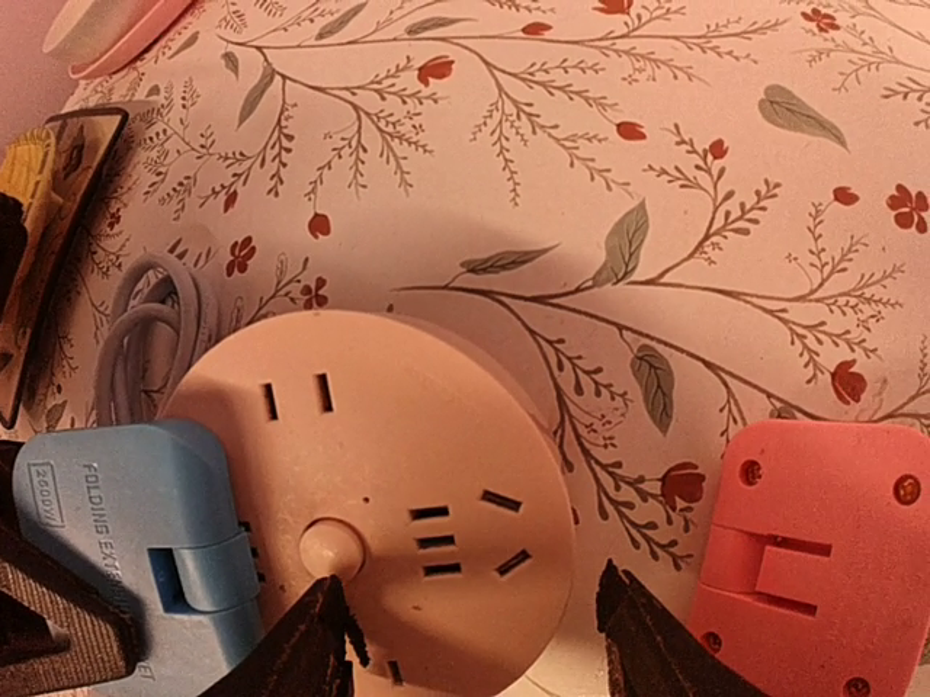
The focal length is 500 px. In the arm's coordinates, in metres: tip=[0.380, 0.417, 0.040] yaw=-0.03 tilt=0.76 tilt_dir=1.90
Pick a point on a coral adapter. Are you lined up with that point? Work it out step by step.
Coral adapter: at (807, 545)
Spot straight below the gripper: (474, 599)
Offset right in the image ≈ 0.070 m
Offset up in the image ≈ 0.006 m
Image right, in the arm's axes = (cos(yaw), sin(yaw)) = (cos(-0.03), sin(-0.03)) = (1.000, -0.030)
Image up, in the arm's axes = (-sin(yaw), cos(yaw)) = (0.030, 1.000)
Move = offset right × image right + offset up × image up = 0.070 × (1.000, -0.030) + 0.006 × (0.030, 1.000) = (0.070, 0.004) m
Target = tip + move = (0.380, 0.417) + (0.070, 0.004) = (0.450, 0.421) m
Length of the move = √(0.070² + 0.004²) = 0.070 m
Lined up (within 0.02 m)? 0.070 ≥ 0.02, so no
